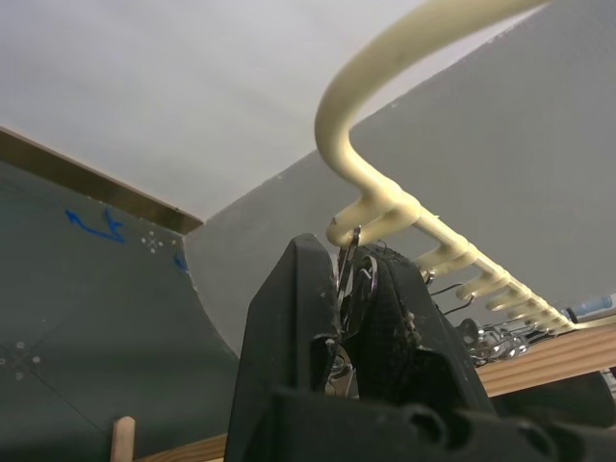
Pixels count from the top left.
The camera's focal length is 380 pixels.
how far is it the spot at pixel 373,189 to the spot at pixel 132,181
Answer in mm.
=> 1025 mm
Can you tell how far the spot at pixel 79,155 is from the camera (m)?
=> 0.862 m
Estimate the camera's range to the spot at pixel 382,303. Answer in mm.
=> 74 mm
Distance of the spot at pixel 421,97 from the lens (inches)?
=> 30.4 in
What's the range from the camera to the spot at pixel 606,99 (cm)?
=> 59.8 cm
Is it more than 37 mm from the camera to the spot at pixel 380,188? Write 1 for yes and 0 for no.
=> 1
